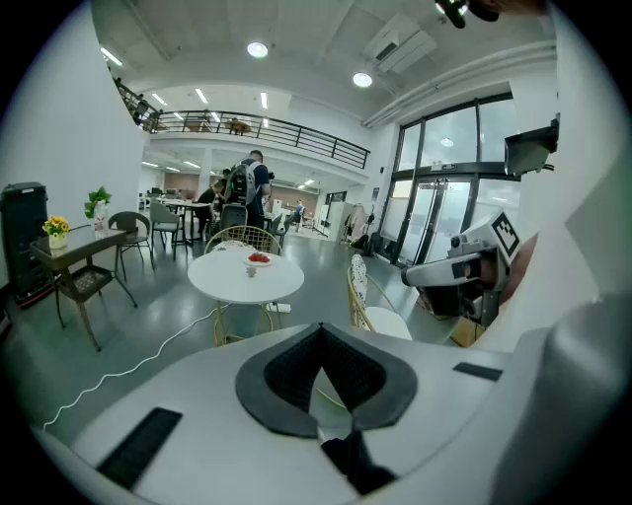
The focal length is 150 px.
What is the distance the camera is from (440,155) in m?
2.677

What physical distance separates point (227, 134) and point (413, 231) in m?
6.161

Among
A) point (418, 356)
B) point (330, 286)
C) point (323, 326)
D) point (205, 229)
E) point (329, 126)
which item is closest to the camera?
point (418, 356)

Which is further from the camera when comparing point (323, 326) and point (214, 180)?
point (214, 180)

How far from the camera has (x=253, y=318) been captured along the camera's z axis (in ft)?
3.860

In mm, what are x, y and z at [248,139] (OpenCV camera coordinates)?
(-2179, -3453, 3729)

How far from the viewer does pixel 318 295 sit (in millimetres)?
1912

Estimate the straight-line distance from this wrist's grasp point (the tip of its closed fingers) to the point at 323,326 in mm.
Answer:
12

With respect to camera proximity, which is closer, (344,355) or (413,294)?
(344,355)

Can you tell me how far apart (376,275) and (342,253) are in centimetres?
132.4

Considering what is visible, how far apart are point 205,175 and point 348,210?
491.2 cm

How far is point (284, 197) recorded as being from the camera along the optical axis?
5468mm

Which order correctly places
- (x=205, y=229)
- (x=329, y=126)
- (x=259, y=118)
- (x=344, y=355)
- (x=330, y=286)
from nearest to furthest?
(x=344, y=355), (x=330, y=286), (x=205, y=229), (x=259, y=118), (x=329, y=126)

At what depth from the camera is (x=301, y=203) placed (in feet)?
18.649

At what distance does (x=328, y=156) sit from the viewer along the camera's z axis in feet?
15.052

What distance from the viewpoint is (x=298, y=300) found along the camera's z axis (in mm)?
1686

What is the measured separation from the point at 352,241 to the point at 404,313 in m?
3.349

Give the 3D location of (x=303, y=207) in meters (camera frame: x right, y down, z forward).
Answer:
(-0.608, -1.730, 5.778)

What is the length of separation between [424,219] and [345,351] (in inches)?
167.59

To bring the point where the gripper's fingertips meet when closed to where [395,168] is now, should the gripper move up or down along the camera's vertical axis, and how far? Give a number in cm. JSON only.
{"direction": "up", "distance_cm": 274.9}

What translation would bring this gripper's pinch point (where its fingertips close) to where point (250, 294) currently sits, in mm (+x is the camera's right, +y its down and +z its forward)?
(-235, 91, 349)

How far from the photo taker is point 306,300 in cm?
172.5

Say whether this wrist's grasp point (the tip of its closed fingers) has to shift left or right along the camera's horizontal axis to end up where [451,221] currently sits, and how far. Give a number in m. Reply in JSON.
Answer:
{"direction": "right", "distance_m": 2.879}

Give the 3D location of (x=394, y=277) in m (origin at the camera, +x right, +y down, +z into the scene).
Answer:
(1.685, 0.596, 3.106)

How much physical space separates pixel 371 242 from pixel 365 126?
14.926ft

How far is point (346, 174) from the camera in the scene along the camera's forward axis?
4893 millimetres

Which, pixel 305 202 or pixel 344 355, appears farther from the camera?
pixel 305 202
